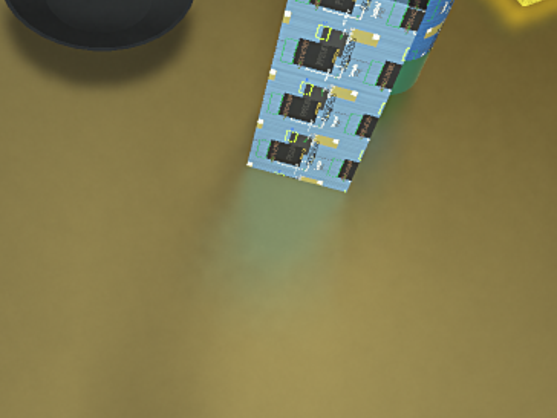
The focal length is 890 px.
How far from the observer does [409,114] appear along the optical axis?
67.1cm

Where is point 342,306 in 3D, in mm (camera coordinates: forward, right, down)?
(580, 41, 64)

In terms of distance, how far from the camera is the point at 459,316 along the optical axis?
0.591m

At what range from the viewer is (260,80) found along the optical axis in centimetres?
66.4

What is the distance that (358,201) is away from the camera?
2.045 feet

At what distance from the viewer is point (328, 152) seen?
59.0 centimetres

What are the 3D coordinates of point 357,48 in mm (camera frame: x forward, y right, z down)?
(503, 44, -91)

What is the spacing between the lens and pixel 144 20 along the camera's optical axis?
66.7cm

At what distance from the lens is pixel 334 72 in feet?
1.717

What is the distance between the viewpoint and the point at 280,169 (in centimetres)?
61.7

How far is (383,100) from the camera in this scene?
53.5cm

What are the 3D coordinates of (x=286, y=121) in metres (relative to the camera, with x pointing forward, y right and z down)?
(0.571, 0.005, -0.056)
